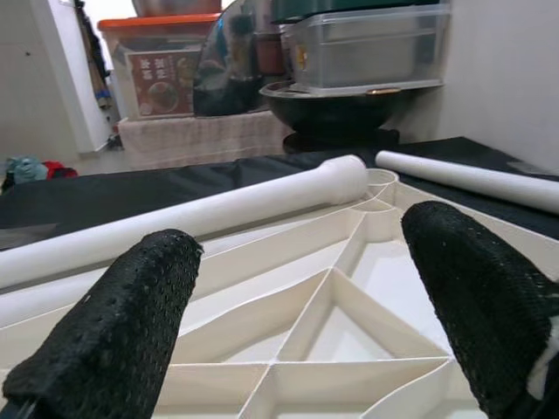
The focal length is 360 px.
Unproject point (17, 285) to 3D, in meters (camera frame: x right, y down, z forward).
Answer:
(-0.200, 0.059, 0.263)

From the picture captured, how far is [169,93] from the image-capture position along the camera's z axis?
1.062 metres

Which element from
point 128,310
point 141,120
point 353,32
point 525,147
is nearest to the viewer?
point 128,310

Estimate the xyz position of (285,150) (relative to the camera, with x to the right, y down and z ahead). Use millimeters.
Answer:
(0, -136, 837)

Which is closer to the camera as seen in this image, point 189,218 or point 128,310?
point 128,310

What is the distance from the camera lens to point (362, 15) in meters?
0.690

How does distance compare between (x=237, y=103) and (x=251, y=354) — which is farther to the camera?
(x=237, y=103)

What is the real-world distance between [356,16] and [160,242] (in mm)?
736

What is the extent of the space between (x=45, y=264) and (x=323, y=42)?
2.073ft

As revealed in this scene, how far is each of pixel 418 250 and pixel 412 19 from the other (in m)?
0.747

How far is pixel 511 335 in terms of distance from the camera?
6.3 cm

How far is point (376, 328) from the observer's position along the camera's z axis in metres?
0.247

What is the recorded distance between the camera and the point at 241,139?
3.620ft

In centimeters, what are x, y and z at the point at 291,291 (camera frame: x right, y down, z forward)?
(0.5, 6.2, 25.9)

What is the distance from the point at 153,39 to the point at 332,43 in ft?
1.883

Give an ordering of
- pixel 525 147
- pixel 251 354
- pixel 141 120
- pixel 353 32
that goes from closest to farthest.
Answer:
pixel 251 354 < pixel 525 147 < pixel 353 32 < pixel 141 120

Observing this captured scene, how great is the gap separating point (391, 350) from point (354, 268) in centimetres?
9.4

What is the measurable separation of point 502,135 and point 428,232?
0.627m

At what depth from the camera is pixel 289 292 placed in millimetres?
259

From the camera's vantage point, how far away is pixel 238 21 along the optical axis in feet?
3.411

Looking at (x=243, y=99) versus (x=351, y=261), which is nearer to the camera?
(x=351, y=261)

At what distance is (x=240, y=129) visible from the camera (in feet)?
3.583

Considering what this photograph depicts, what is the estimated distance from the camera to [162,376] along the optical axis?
0.077 metres
